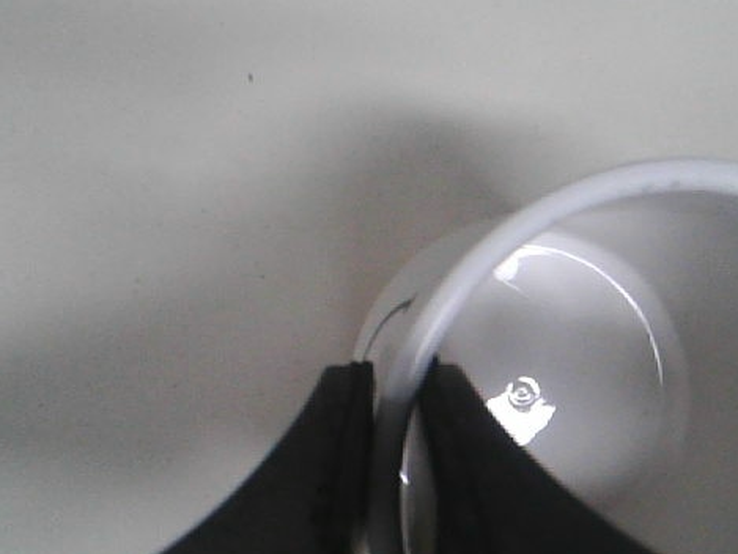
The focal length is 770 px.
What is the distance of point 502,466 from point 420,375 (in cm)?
2.5

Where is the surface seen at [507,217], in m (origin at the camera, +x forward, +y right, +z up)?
(0.112, 0.020, 0.009)

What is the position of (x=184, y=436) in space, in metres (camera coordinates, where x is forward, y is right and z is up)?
(0.181, -0.042, -0.037)

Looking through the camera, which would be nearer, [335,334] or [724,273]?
[724,273]

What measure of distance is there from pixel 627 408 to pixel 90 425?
0.12m

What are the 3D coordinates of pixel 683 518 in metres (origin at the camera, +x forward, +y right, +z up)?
(0.169, 0.068, -0.052)

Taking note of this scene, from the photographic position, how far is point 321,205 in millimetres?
197

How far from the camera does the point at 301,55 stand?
19.7cm

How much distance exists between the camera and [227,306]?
0.611ft

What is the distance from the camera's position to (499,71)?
0.724ft

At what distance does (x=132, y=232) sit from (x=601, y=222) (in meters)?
0.10

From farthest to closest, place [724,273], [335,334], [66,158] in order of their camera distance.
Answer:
[335,334]
[66,158]
[724,273]

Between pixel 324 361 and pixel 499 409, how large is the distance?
45mm

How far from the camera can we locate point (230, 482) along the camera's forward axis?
185mm

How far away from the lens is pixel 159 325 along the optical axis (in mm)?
180

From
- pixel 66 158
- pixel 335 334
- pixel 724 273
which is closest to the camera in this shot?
pixel 724 273

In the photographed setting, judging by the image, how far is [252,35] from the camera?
192 mm

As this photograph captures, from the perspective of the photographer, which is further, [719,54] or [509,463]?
[719,54]

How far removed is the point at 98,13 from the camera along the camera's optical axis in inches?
6.99

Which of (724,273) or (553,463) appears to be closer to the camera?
(724,273)

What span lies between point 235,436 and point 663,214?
0.355 ft

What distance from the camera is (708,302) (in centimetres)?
16.4

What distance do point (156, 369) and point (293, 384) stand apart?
33 millimetres
